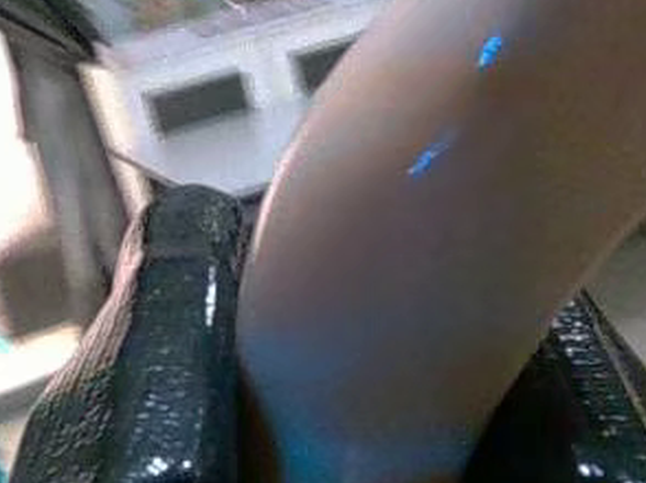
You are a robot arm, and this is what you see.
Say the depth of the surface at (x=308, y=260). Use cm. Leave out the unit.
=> 6.1
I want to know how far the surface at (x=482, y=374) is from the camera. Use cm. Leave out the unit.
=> 6.2
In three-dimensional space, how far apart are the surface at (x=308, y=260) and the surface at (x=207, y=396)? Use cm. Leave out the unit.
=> 1.2
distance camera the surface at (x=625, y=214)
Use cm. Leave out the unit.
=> 6.1
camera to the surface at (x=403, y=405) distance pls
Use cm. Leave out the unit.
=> 6.3
